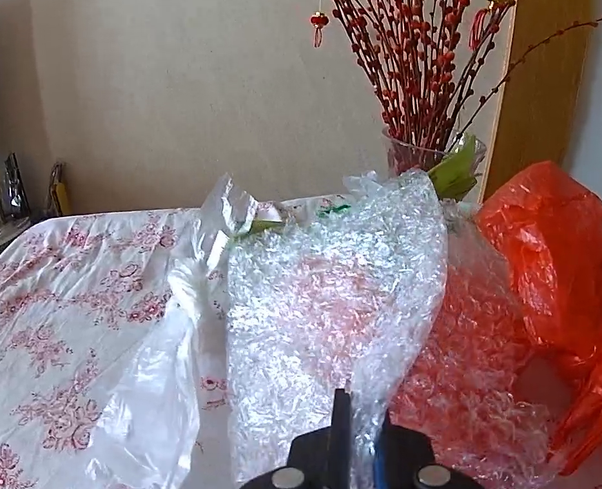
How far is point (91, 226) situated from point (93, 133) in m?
0.589

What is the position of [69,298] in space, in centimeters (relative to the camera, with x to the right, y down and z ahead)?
(-18.2, 3.4, 26.9)

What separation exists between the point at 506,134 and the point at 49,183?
1.066m

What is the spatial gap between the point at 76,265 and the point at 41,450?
0.574ft

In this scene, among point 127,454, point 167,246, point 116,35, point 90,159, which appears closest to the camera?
point 127,454

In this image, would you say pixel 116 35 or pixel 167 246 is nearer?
pixel 167 246

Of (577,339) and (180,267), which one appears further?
(180,267)

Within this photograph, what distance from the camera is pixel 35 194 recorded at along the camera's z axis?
3.000 feet

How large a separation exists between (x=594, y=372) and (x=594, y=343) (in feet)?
0.044

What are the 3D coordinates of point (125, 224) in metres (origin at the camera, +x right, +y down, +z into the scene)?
(-0.168, -0.023, 0.352)

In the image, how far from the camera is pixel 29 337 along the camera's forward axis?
234 mm

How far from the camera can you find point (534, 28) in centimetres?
56.1

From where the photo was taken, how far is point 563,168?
0.705 meters

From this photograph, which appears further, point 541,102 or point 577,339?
point 541,102

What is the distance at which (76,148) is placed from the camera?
2.751 ft

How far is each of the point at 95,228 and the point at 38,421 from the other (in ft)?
0.723

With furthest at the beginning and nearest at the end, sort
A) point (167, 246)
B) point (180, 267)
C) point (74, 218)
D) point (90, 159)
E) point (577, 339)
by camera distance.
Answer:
1. point (90, 159)
2. point (74, 218)
3. point (167, 246)
4. point (180, 267)
5. point (577, 339)

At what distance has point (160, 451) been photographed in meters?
0.160

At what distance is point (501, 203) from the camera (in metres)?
0.167

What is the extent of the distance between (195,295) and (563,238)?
188mm

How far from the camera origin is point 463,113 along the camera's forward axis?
2.288 ft

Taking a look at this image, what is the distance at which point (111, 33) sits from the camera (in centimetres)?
68.9

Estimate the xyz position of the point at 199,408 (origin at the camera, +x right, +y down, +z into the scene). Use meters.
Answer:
(-0.055, 0.082, 0.188)
